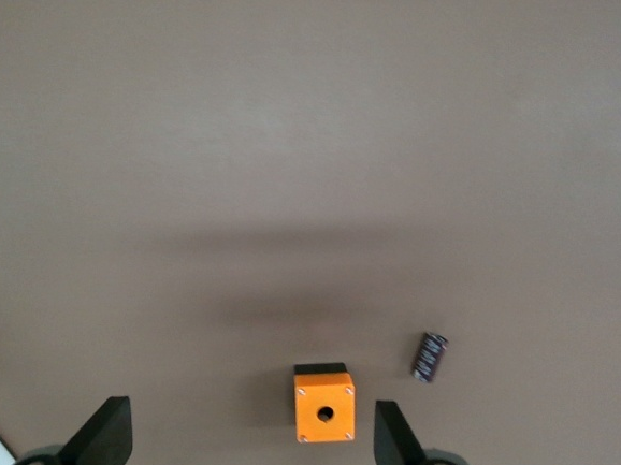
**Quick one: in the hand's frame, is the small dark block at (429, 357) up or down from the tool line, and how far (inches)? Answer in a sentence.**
The up/down move of the end effector in its own frame that lines it up with the small dark block at (429, 357) is 4.5 inches down.

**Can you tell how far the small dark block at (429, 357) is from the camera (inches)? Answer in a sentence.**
The camera is 21.6 inches from the small dark block at (429, 357).

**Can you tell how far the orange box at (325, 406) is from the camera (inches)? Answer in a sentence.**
The camera is 21.0 inches from the orange box at (325, 406).

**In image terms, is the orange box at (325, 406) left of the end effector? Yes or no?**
no

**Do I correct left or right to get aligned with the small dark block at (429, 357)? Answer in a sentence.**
The answer is right.

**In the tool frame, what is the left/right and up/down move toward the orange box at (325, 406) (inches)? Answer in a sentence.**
Aligning the claw with the orange box at (325, 406) in the gripper's own frame takes 2.6 inches right and 6.8 inches down.

